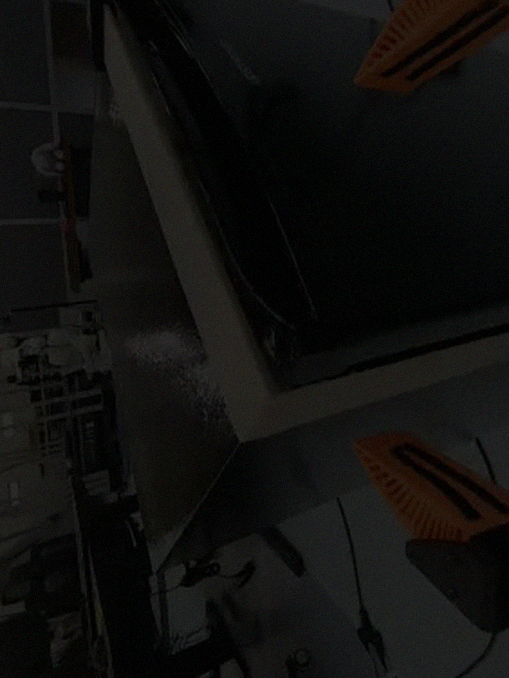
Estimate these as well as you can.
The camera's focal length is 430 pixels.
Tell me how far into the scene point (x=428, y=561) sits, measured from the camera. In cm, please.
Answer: 13.4
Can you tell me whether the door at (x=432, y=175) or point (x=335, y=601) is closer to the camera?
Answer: door at (x=432, y=175)
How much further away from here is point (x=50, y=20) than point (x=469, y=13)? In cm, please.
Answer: 288.7
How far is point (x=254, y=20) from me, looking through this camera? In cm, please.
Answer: 35.2
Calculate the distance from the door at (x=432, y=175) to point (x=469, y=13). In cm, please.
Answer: 17.0
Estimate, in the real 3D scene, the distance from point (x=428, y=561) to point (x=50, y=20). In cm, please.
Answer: 414.3
